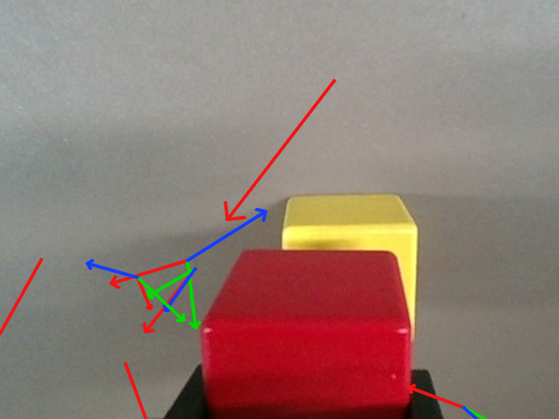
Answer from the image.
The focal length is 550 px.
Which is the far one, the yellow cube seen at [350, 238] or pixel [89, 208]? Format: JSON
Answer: {"estimate": "pixel [89, 208]"}
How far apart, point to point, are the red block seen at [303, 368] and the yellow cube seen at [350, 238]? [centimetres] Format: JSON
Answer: {"estimate_cm": 8.2}
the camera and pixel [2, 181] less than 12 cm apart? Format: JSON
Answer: {"estimate": false}
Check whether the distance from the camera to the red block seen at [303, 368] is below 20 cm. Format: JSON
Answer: {"estimate": true}
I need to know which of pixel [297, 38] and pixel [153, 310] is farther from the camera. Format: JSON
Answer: {"estimate": "pixel [153, 310]"}
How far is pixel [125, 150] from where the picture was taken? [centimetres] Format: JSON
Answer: {"estimate_cm": 25.3}
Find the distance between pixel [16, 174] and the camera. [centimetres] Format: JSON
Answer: {"estimate_cm": 26.0}
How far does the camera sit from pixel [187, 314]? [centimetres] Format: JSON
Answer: {"estimate_cm": 27.1}
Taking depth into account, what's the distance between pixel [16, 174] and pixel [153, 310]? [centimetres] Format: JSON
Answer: {"estimate_cm": 8.7}
